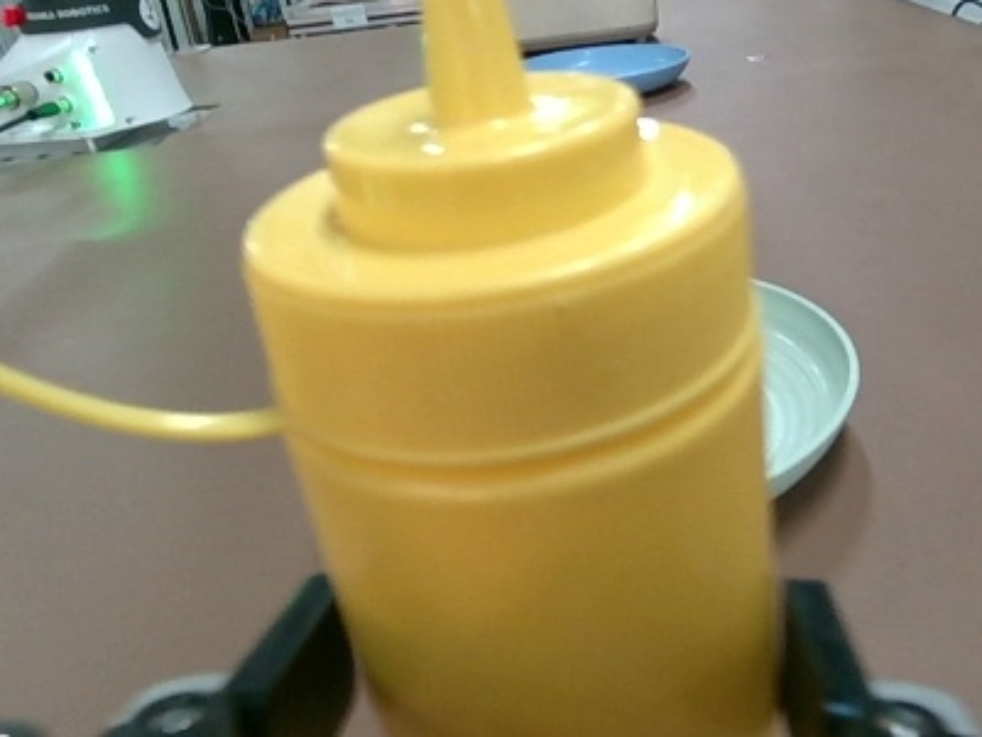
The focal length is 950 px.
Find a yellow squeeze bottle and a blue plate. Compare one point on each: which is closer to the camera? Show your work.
Yellow squeeze bottle: at (508, 299), depth ≈ 9.0 cm
Blue plate: at (647, 67), depth ≈ 96.4 cm
Compare the depths: 9.0 < 96.4
Closer: yellow squeeze bottle
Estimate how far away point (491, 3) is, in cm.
9.8
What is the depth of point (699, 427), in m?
0.103
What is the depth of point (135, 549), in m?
0.333
